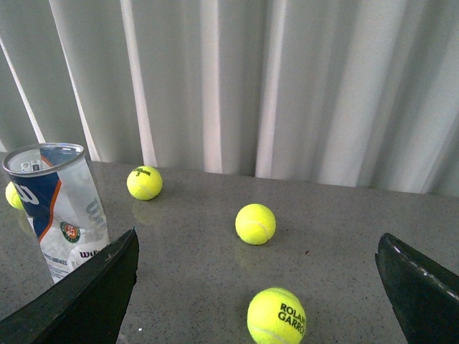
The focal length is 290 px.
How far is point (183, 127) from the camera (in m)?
0.679
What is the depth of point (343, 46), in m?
0.528
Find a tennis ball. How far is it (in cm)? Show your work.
Pixel: (276, 315)
Endpoints: (247, 315), (305, 315)
Size in pixels = 305 − 247 = 58 px
Real size ≈ 6.4 cm
Distance = focal length × real size / size in pixels = 290 × 6.4 / 58 = 32.0 cm
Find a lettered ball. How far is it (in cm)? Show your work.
Pixel: (144, 179)
Endpoints: (127, 183), (162, 183)
Size in pixels = 162 − 127 = 35 px
Real size ≈ 6.8 cm
Distance = focal length × real size / size in pixels = 290 × 6.8 / 35 = 56.3 cm
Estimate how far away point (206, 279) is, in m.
0.418
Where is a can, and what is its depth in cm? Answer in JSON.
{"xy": [50, 173], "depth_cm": 24.4}
